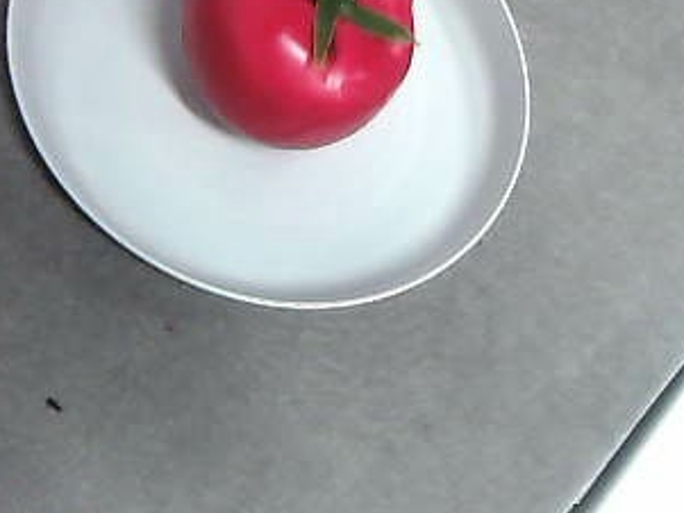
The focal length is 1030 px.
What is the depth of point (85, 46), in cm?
35.7
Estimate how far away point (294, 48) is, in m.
0.321
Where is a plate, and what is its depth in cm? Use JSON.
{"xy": [151, 139], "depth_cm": 35.8}
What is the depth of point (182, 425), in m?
0.338
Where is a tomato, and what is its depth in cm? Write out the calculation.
Location: (298, 19)
Edge pixels: (185, 20), (412, 20)
Apparent span = 412 - 185 = 227 px
Real span ≈ 7.3 cm
Distance from the camera = focal length × real span / apparent span = 1030 × 7.3 / 227 = 33.1 cm
